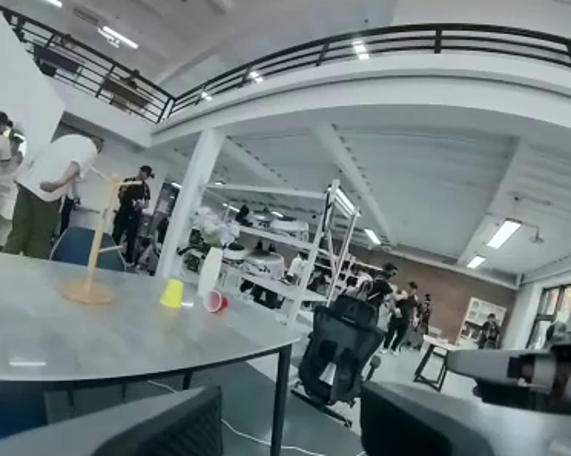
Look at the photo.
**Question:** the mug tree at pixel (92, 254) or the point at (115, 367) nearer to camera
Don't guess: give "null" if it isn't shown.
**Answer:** The point at (115, 367).

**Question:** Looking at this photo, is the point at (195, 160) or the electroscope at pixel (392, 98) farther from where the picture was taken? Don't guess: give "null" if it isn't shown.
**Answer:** null

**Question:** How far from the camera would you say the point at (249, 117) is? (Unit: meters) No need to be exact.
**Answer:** 2.6 m.

